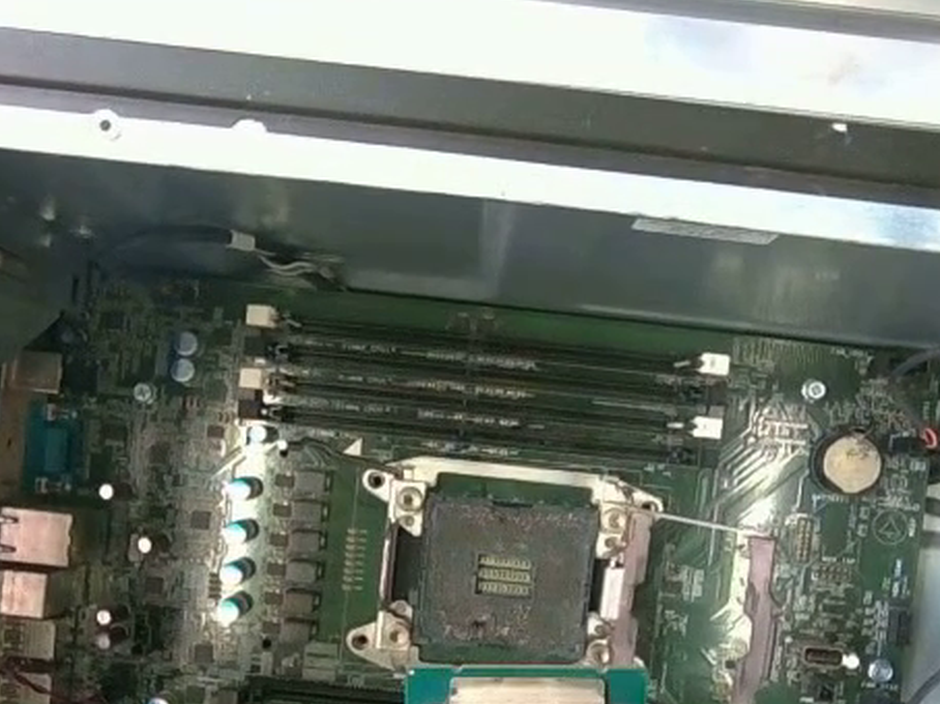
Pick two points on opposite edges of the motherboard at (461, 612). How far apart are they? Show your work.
True size ≈ 29.8 cm
Edges: (7, 581), (906, 644)
Size in the image = sqrt((906 - 7)^2 + (644 - 581)^2) = 901 px
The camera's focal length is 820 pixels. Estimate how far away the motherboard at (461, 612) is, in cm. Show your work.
Distance from the camera = focal length * true size / size in the image = 820 * 29.8 / 901 = 27.1 cm
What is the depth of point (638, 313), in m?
0.277
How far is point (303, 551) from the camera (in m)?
0.282
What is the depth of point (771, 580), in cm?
28.6
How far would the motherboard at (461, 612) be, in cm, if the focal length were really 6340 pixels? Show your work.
Distance from the camera = focal length * true size / size in the image = 6340 * 29.8 / 901 = 209.7 cm
